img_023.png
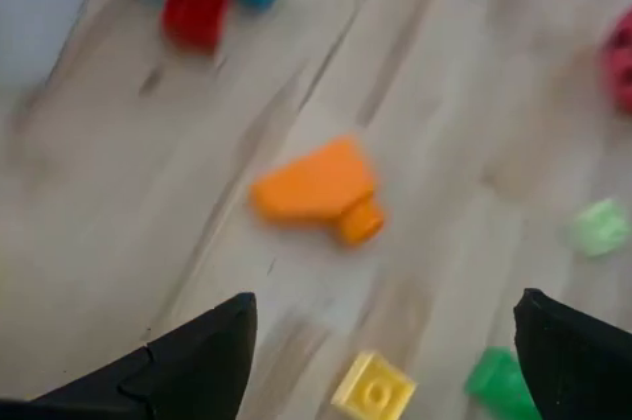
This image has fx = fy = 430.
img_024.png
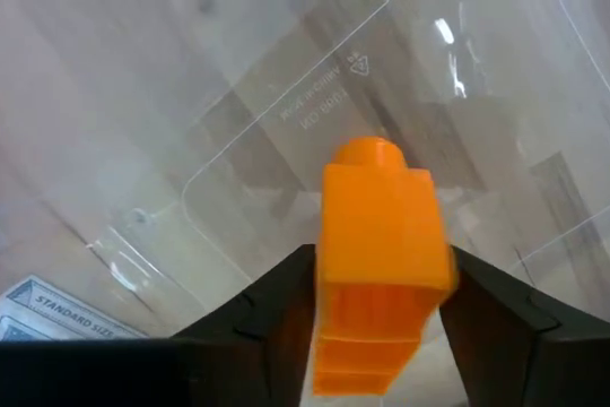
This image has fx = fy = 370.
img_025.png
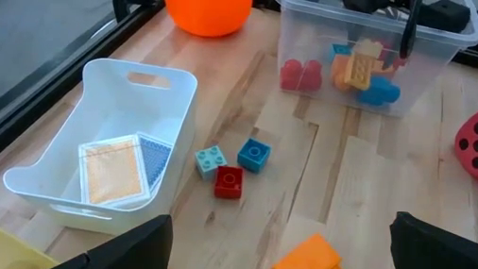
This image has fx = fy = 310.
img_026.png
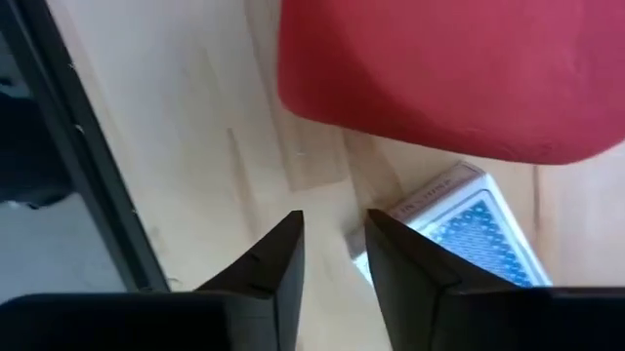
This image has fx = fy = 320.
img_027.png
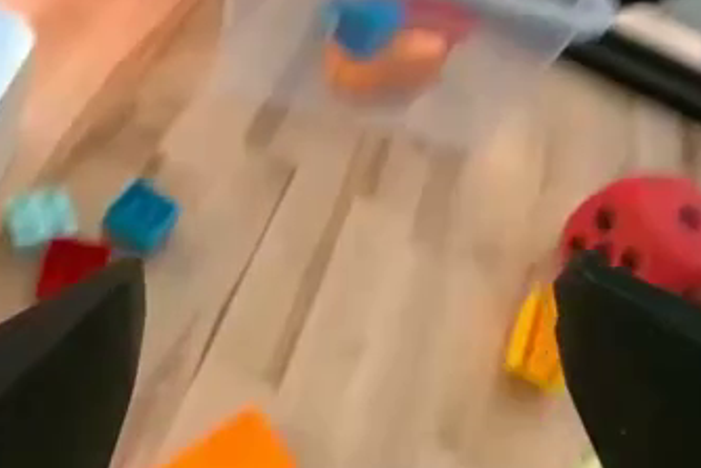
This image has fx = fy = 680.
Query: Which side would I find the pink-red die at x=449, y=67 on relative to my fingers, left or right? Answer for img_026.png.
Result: right
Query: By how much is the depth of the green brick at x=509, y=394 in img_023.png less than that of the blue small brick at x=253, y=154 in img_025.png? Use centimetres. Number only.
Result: 14.5
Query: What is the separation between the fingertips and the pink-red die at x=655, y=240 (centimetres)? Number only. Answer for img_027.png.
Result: 37.4
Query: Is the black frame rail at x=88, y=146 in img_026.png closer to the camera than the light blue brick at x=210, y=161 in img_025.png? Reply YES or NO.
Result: YES
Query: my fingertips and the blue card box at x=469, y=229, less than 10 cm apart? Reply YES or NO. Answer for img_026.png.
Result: YES
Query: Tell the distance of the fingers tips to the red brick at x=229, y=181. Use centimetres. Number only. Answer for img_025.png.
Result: 26.0
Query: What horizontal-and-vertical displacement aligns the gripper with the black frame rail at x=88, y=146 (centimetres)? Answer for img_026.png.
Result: 10.7 to the left, then 1.9 up
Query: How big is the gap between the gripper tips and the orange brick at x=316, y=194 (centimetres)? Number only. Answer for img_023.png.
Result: 13.2
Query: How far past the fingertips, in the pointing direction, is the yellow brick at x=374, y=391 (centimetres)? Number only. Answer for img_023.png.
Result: 9.1
